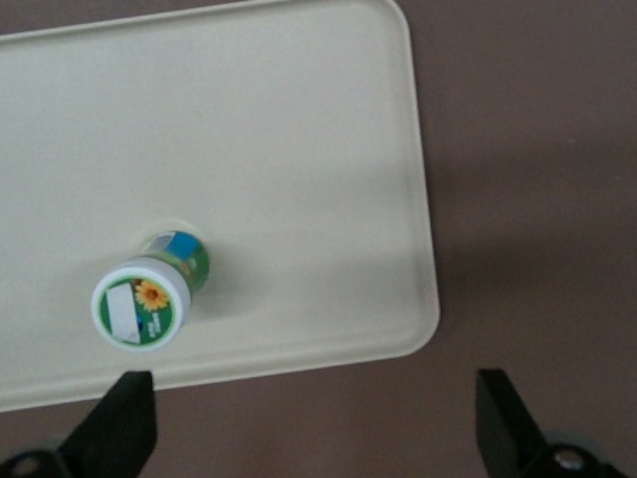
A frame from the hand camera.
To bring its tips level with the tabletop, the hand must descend 0.246 m.
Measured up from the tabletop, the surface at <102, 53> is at 0.000 m.
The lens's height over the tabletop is 0.387 m.
